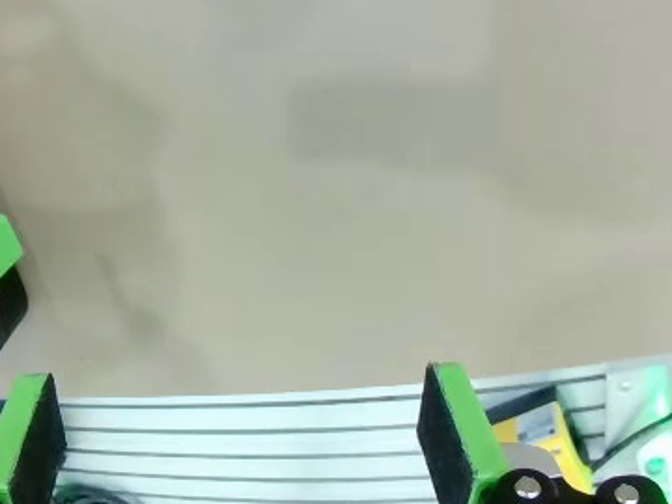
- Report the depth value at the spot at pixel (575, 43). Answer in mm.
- The spot at pixel (575, 43) sits 238mm from the camera.
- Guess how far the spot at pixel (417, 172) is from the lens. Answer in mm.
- The spot at pixel (417, 172) lies at roughly 275mm from the camera.
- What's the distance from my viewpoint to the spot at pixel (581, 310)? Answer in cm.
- The depth of the spot at pixel (581, 310) is 29.4cm.
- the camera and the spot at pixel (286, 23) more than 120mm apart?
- yes
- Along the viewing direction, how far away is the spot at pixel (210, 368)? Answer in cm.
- From the viewpoint of this photo, the spot at pixel (210, 368) is 35.0cm away.
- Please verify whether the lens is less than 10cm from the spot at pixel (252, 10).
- no
